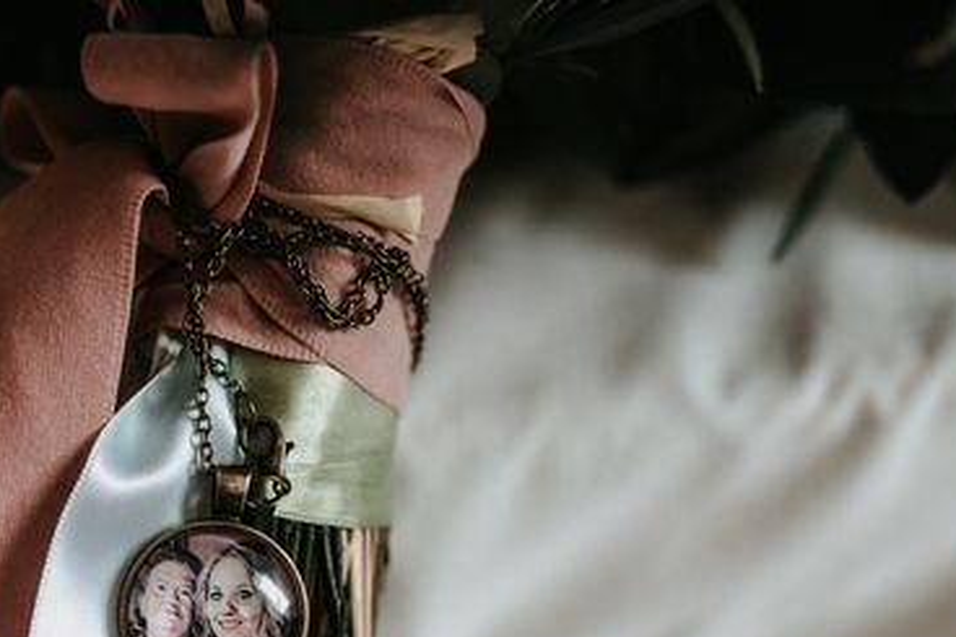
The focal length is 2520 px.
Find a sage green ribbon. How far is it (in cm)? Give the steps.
Location: (326, 440)
Edge pixels: (240, 347), (380, 526)
Apparent span = sqrt((380 - 240)^2 + (526 - 347)^2) = 227 px
True span ≈ 3.2 cm
Distance = focal length * true span / apparent span = 2520 * 3.2 / 227 = 35.5 cm
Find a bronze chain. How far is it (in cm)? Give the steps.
Location: (294, 258)
Edge pixels: (193, 445), (341, 230)
Apparent span = sqrt((341 - 193)^2 + (445 - 230)^2) = 261 px
True span ≈ 3.7 cm
Distance = focal length * true span / apparent span = 2520 * 3.7 / 261 = 35.7 cm
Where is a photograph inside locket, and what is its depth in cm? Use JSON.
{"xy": [214, 614], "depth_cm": 34.7}
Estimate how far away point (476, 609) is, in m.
0.458
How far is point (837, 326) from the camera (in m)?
0.446
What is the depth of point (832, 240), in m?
0.460
